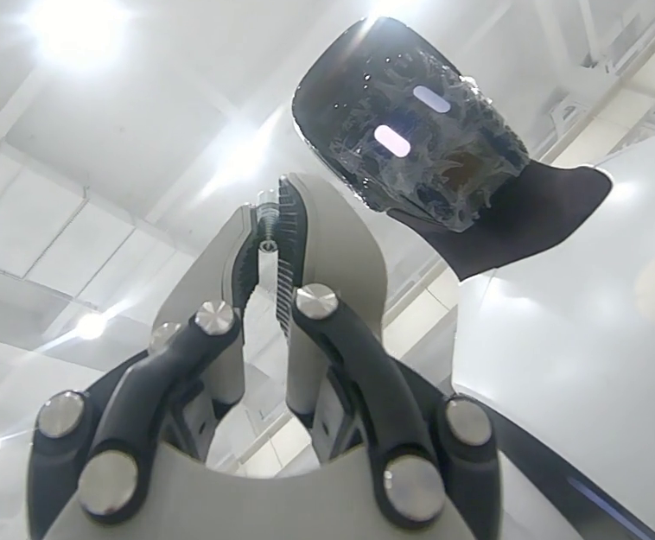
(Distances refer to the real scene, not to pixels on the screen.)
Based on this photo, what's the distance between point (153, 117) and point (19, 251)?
The distance of point (153, 117) from point (19, 251) is about 1.31 m.
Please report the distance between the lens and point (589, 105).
Point (589, 105) sits 3.82 m from the camera.
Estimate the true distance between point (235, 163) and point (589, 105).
The distance from point (235, 163) to point (589, 105) is 3.16 m.
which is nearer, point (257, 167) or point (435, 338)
Out of point (257, 167) and point (435, 338), closest to the camera is point (257, 167).
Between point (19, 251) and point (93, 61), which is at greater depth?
As for point (19, 251) and point (93, 61), the farther away is point (19, 251).
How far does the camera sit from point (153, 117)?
From the viewpoint of this photo, point (153, 117) is 2.41 m away.
